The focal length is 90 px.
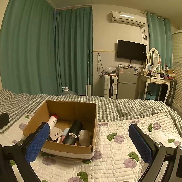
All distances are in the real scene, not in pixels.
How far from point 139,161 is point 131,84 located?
178.3 centimetres

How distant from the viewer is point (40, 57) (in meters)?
1.499

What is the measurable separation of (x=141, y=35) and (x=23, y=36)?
8.092 ft

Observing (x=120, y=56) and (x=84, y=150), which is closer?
(x=84, y=150)

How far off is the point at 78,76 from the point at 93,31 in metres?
1.161

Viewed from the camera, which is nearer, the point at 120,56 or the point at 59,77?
the point at 120,56

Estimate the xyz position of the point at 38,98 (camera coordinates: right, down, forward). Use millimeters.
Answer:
(-366, 46, 581)

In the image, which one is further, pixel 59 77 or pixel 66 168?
pixel 59 77

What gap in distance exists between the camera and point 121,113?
1.498 feet

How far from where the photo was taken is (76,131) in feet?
1.053

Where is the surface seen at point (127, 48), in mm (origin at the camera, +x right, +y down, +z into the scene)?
(830, -980, 1882)

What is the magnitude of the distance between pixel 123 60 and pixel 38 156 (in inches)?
87.74

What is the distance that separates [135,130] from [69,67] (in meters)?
2.308

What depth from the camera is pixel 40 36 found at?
135.9 cm

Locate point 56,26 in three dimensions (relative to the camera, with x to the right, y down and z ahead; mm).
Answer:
(-870, -1660, 1860)

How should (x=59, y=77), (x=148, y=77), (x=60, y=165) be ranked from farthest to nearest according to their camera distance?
(x=59, y=77), (x=148, y=77), (x=60, y=165)

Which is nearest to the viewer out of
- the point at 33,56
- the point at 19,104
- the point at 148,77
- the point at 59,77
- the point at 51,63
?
the point at 19,104

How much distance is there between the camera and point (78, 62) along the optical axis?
2163 millimetres

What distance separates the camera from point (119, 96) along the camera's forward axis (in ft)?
6.217

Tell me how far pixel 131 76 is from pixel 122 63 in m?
0.437

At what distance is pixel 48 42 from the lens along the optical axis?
1.702 metres

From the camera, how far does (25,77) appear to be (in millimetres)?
1170
